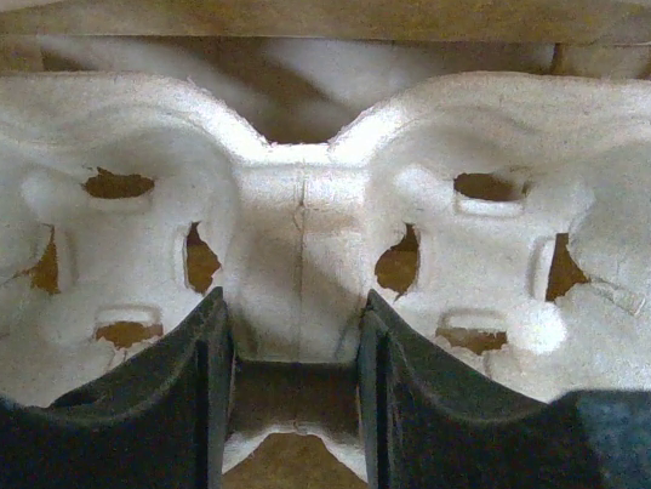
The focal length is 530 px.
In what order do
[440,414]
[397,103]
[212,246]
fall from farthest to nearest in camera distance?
[212,246], [397,103], [440,414]

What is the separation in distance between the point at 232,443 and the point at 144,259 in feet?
0.194

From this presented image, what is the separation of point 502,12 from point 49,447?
0.139 m

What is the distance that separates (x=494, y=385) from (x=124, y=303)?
111mm

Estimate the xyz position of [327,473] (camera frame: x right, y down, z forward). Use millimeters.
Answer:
(0, 59, 135)

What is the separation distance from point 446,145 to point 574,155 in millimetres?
34

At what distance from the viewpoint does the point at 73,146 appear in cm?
12.0

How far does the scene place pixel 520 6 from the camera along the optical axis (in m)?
0.134

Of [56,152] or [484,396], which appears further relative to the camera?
[56,152]

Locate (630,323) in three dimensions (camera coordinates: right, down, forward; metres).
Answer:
(0.080, 0.021, 0.142)

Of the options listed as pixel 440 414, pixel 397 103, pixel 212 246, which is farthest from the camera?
pixel 212 246

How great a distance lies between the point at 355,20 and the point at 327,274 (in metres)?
0.067

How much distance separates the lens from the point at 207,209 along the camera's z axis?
0.143m

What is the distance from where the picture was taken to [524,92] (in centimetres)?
11.9

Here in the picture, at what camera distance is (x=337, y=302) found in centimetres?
12.2

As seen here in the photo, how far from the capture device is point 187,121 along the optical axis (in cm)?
11.5

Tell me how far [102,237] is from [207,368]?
73 mm

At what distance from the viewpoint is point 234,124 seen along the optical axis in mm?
114

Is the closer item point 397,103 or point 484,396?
point 484,396

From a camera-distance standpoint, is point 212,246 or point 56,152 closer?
point 56,152

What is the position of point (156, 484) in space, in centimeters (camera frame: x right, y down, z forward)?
(-2.1, 2.9, 6.3)

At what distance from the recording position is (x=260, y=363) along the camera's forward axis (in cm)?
12.6

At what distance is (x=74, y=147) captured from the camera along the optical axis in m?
0.121
